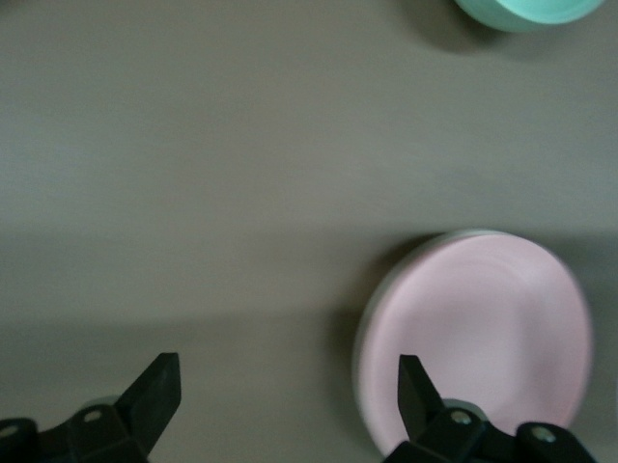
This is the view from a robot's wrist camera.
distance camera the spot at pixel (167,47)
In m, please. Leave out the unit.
0.253
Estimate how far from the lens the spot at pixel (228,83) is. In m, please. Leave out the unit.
0.264
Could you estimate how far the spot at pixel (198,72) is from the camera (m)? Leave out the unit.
0.259
